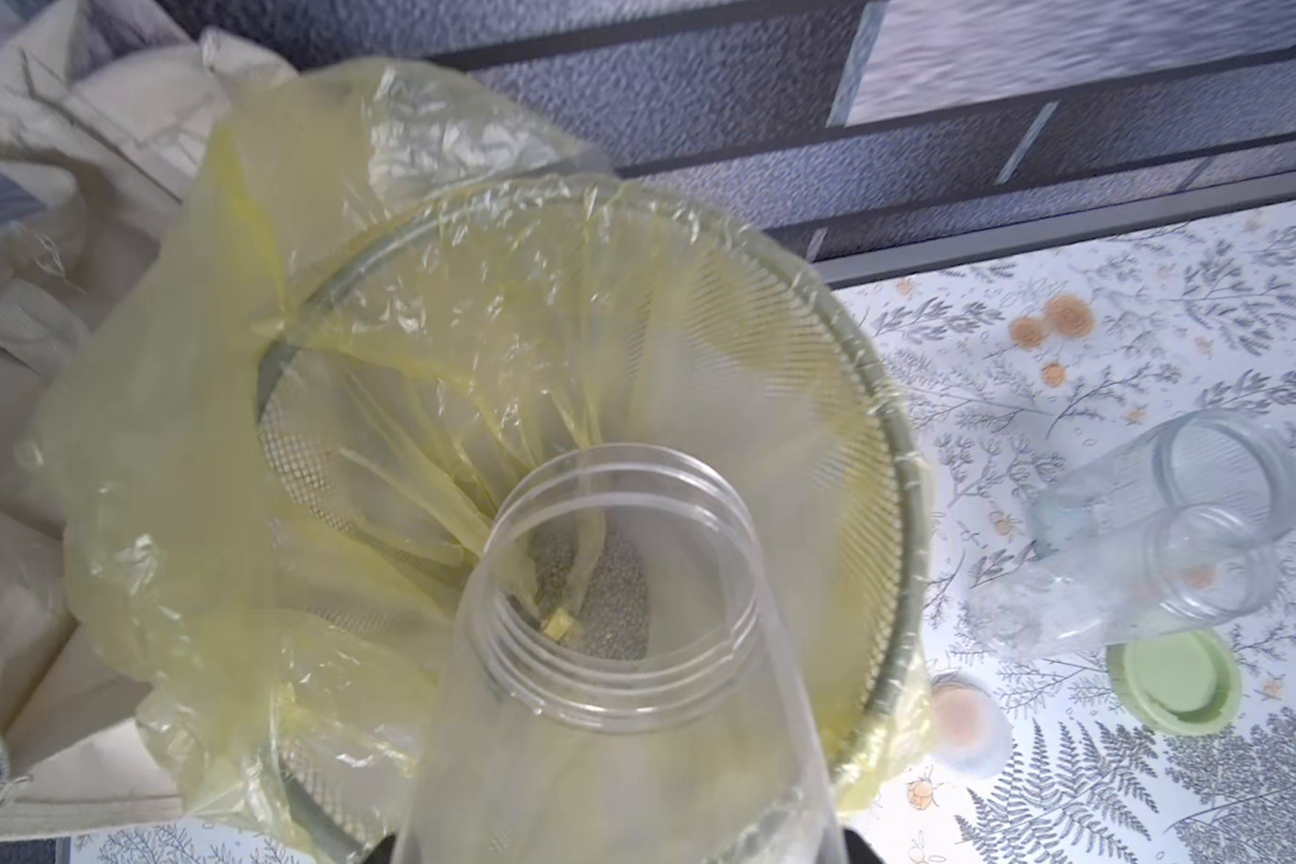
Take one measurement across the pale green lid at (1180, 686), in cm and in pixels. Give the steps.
Real size ~ 8.4 cm
Edge pixels: (1119, 699), (1239, 674)
Size in pixels = sqrt((1239 - 1119)**2 + (699 - 674)**2) = 123 px
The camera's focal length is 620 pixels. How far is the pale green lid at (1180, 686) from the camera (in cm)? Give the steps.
Distance = focal length * real size / size in pixels = 620 * 8.4 / 123 = 42.3 cm
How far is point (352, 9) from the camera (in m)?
0.299
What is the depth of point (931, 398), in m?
0.500
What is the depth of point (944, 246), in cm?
55.4
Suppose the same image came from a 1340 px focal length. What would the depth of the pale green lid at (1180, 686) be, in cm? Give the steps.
Distance = focal length * real size / size in pixels = 1340 * 8.4 / 123 = 91.5 cm
